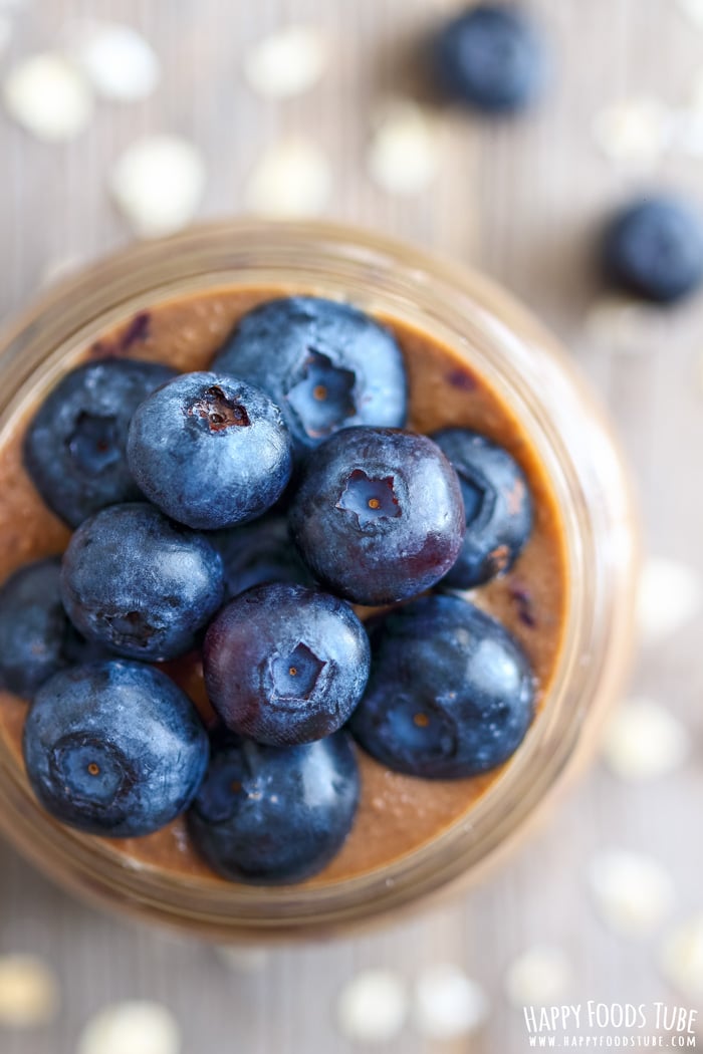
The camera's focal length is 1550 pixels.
i need the depth for the blueberry at pixel (318, 365)
Use mm. Roughly is fine.
Answer:
138 mm
i need the depth for the scattered oat flake at pixel (159, 185)
Use mm. Roughly is fine.
Answer:
189 mm
Can you tell how far the spot at (364, 185) is from the camera (mm)? Roughly is fine.
Answer:
191 mm
Of the spot at (156, 321) and the spot at (425, 167), which sits deeper in the scene?
Answer:
the spot at (425, 167)
how far away is the spot at (560, 625) from the camera in this shot
Use mm. Roughly is fine.
Answer:
145 mm
If you stretched a string from the scattered oat flake at pixel (159, 185) straight to the blueberry at pixel (318, 365), how long would it be (mm)? Roughly is fine.
Answer:
61 mm
